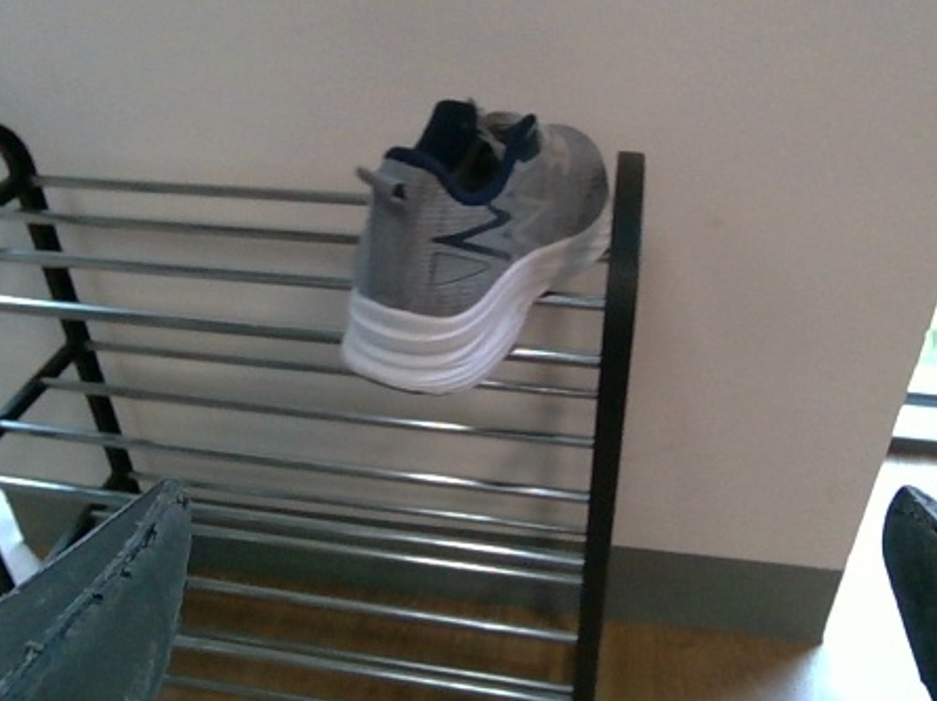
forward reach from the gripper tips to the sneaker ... 28 cm
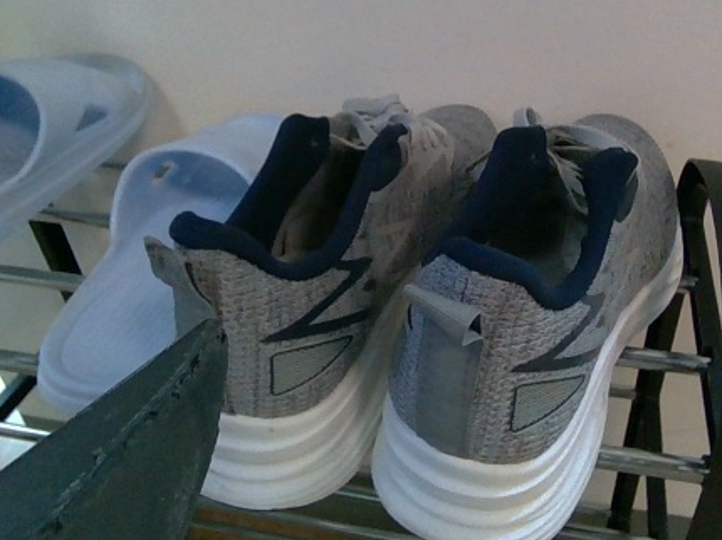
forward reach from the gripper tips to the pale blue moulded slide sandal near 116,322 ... 15 cm
